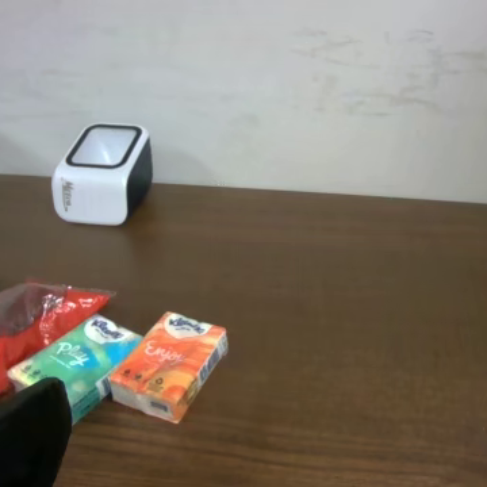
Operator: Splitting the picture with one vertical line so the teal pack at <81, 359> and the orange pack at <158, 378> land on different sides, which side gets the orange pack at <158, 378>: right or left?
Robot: Right
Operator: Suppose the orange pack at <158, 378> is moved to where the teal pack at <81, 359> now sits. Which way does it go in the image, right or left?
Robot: Left
